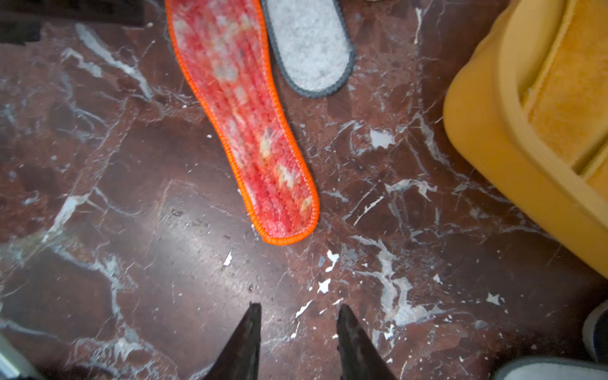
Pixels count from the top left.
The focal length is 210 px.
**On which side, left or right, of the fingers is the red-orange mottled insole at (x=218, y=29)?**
left

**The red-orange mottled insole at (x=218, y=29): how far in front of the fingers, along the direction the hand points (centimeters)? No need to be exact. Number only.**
14

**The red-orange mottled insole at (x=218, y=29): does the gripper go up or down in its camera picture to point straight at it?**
up

